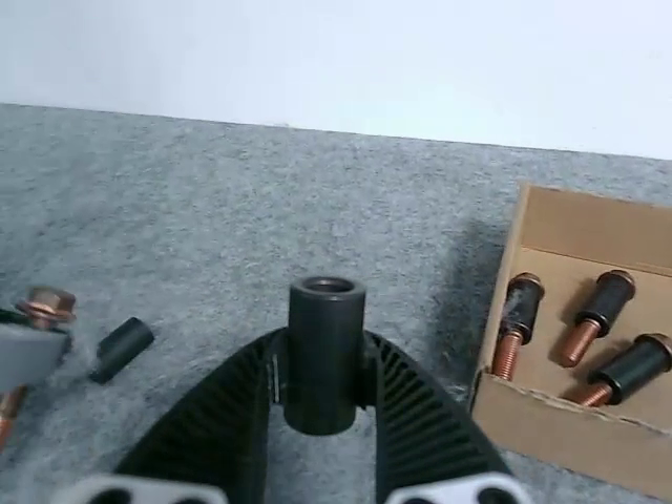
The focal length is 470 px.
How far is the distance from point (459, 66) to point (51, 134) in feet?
1.302

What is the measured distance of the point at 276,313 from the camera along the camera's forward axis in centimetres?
27.8

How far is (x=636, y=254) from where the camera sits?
0.292 m

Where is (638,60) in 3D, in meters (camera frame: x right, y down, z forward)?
(0.227, -0.150, 0.369)

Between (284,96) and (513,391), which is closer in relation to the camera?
(513,391)

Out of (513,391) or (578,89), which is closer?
(513,391)

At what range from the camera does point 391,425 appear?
0.301 ft

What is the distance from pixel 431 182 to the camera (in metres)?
0.389

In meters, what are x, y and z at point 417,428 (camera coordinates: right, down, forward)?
(0.013, 0.033, 0.090)

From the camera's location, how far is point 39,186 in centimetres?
39.8

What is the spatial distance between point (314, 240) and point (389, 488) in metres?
0.262

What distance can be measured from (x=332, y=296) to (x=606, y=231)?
244 mm

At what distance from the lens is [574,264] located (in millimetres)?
304

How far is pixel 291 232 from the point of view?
34.0cm

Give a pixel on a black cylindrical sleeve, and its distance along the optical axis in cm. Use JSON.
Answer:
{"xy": [326, 358], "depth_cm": 10.9}

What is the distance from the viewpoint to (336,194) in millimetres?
377

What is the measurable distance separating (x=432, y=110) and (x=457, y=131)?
3.1 cm

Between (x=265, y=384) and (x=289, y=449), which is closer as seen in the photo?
(x=265, y=384)
